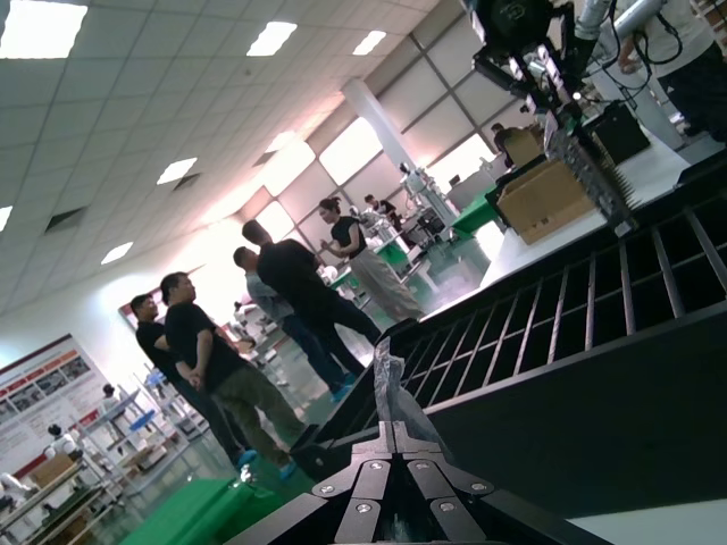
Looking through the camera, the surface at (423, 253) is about 684 centimetres away.
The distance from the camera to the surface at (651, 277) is 44 centimetres.
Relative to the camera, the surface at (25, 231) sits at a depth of 514 centimetres.
